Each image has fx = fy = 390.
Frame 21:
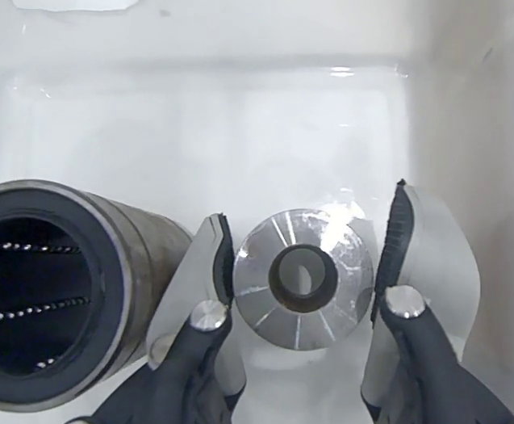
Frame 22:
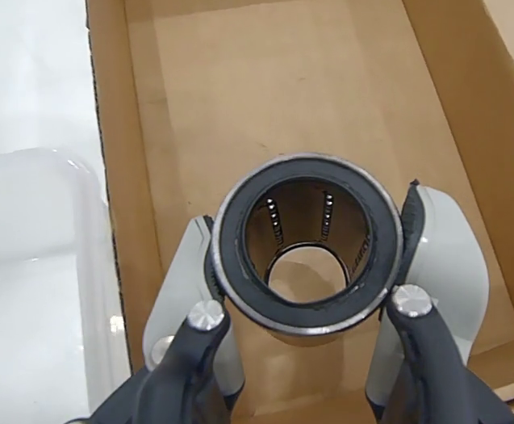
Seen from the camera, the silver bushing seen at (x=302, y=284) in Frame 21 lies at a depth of 0.103 metres.
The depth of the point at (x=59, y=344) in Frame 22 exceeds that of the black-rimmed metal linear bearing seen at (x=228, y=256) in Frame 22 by 0.116 metres.
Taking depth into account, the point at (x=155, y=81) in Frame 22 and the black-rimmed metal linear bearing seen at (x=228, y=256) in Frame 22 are 0.194 metres apart.
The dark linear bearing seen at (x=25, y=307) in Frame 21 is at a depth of 0.111 metres.
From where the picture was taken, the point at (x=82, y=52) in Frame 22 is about 0.281 metres away.
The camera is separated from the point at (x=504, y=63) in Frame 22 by 0.191 metres.
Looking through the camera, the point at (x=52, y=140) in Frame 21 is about 0.173 metres away.
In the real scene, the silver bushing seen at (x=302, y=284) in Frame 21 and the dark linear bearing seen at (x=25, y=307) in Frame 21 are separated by 0.073 metres, point to point.
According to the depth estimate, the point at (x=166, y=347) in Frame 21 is 0.090 metres from the camera.
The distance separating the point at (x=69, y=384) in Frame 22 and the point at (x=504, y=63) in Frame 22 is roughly 0.294 metres.
